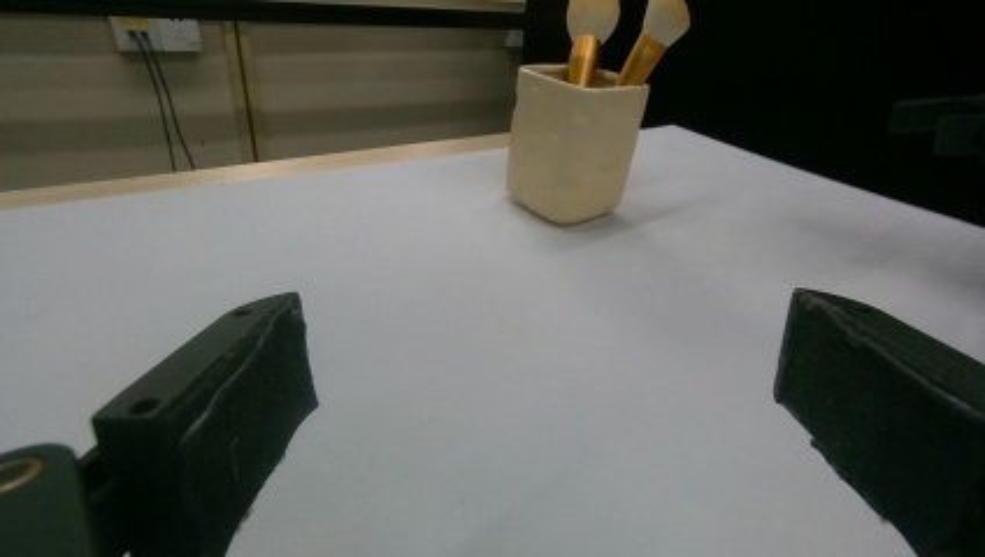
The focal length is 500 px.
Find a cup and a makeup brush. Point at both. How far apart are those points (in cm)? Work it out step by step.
Cup: pixel (577, 121), depth ≈ 35.4 cm
Makeup brush: pixel (635, 73), depth ≈ 37.8 cm
Difference in the image plane ≈ 6.6 cm
Depth difference = 37.8 - 35.4 = 2.4 cm
Distance = sqrt(difference in the image plane^2 + depth difference^2) = sqrt(6.6^2 + 2.4^2) = 7.0 cm
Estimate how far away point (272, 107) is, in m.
1.422
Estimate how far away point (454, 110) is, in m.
1.795
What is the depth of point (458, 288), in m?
0.315
